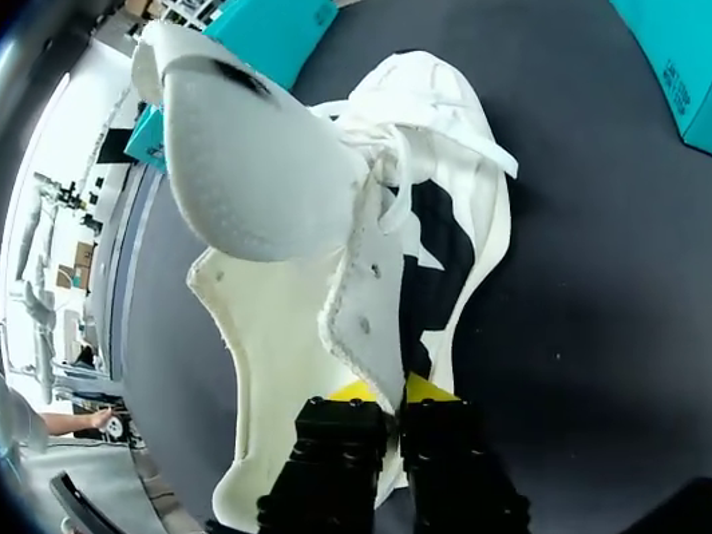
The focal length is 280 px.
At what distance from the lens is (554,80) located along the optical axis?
14.6cm

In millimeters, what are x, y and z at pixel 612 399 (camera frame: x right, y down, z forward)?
(143, 78, 97)

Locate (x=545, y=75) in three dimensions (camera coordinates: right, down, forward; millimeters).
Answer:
(147, -160, 151)

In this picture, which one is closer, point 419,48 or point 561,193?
point 561,193

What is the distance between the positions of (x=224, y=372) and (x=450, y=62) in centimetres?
38.7

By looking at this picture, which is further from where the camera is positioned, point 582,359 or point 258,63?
point 258,63

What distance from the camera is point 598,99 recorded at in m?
0.124

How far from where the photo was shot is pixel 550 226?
0.138 metres

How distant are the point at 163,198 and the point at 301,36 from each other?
441 mm

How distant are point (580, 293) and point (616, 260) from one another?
1.29 inches

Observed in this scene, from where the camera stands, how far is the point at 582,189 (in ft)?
0.424

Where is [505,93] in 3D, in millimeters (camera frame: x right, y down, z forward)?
(112, -139, 167)

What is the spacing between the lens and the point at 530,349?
0.132 m

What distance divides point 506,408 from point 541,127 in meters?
0.190

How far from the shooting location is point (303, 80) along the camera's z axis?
0.312 meters

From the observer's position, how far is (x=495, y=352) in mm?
143

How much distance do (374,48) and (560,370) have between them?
36.0 cm

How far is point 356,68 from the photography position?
0.861 ft

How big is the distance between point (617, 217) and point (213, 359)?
39.2cm

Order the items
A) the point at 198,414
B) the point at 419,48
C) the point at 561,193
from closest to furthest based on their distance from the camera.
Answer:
the point at 561,193, the point at 419,48, the point at 198,414

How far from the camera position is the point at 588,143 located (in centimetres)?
12.9

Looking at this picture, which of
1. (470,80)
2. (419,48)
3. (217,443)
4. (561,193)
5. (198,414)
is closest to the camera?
(561,193)

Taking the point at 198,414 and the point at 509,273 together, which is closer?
the point at 509,273
